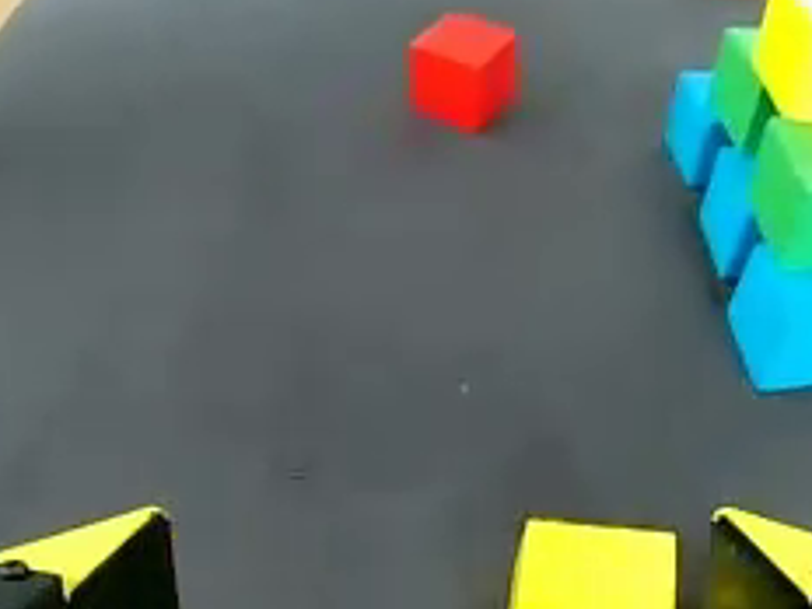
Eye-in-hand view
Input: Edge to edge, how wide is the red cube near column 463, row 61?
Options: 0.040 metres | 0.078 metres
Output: 0.040 metres
